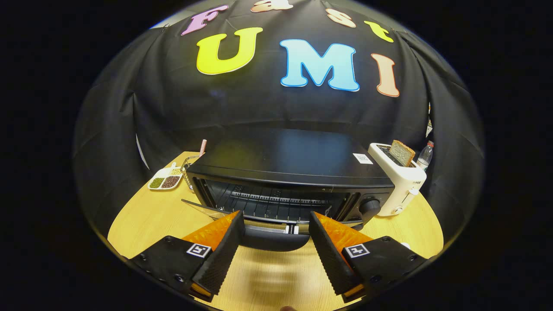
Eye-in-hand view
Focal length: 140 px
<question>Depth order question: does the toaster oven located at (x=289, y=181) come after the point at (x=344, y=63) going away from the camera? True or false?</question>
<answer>false</answer>
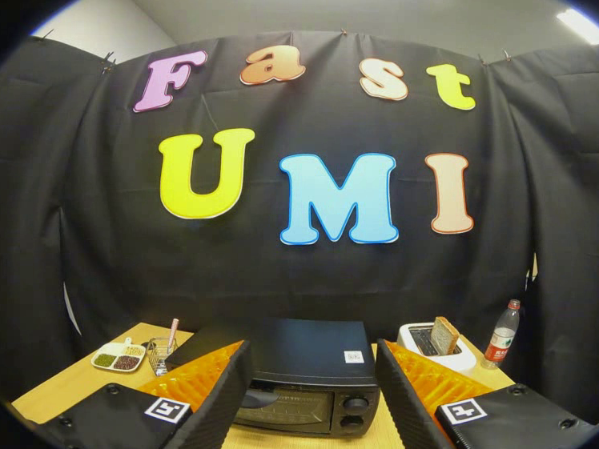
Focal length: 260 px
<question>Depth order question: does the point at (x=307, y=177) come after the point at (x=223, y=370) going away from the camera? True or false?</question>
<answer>true</answer>
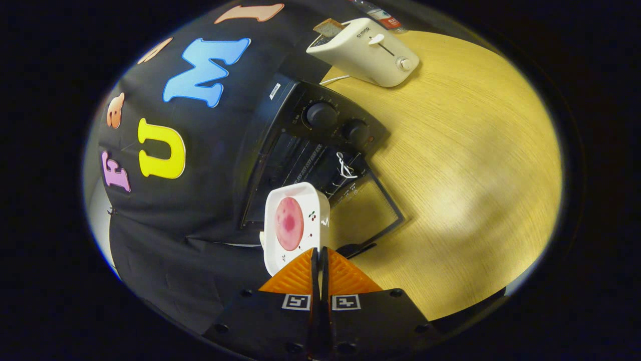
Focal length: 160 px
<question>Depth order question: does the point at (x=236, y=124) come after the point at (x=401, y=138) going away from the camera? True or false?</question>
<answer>true</answer>
